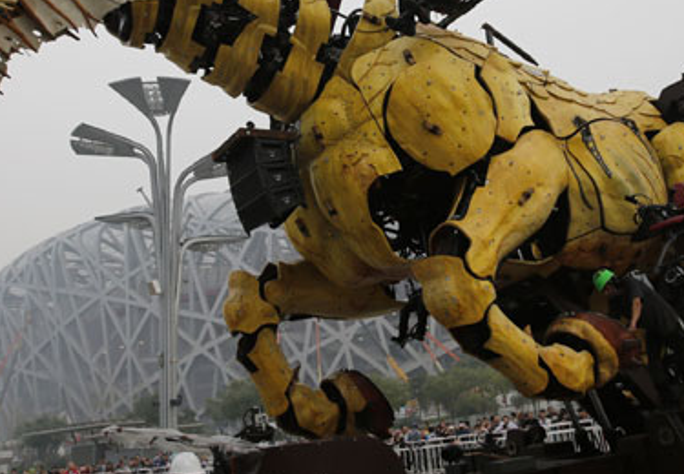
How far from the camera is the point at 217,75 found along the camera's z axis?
4.88m

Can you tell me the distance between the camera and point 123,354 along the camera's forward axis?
218ft

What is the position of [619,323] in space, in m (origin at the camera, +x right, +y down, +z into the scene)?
(1.71, 0.53, 4.92)

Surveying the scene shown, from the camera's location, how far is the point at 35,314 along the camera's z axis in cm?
7375

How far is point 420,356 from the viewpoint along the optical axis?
61772mm

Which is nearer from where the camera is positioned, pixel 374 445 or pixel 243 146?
pixel 374 445

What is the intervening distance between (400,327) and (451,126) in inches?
66.3

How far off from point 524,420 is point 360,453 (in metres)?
11.0

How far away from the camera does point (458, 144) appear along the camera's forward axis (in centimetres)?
494

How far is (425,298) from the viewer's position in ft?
14.9

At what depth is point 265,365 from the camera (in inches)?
213

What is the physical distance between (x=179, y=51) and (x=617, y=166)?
315 centimetres

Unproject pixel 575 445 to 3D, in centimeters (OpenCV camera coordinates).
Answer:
(184, 163, 636)

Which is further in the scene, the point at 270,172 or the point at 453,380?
the point at 453,380

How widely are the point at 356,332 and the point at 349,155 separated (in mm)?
59872

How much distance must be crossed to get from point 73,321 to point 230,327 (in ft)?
226

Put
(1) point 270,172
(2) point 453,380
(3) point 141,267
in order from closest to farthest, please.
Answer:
1. (1) point 270,172
2. (2) point 453,380
3. (3) point 141,267

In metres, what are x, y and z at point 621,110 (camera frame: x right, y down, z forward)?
(2.24, -1.02, 6.31)

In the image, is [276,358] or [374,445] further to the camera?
[276,358]

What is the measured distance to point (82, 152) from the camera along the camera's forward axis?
23.4 meters

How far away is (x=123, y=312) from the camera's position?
6839 cm

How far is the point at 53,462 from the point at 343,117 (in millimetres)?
58371

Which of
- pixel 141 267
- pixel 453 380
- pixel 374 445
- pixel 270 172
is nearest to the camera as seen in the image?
pixel 374 445
